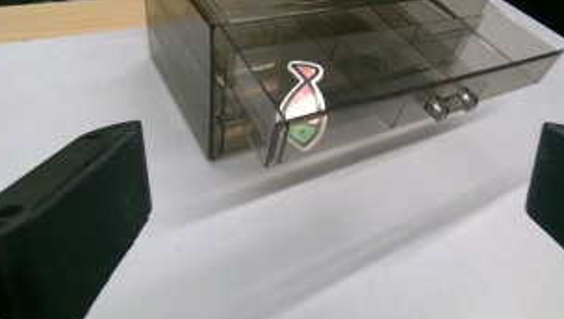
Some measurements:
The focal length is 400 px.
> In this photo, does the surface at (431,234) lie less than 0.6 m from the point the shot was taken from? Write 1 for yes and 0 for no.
1
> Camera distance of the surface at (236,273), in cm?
It's 22.7 cm away.
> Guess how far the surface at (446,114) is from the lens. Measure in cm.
I'd estimate 21.8 cm.
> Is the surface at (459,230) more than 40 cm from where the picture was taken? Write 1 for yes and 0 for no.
0
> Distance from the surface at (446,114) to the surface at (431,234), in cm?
Best guess: 8.7 cm.
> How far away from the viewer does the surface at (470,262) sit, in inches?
I'd say 9.9 in.
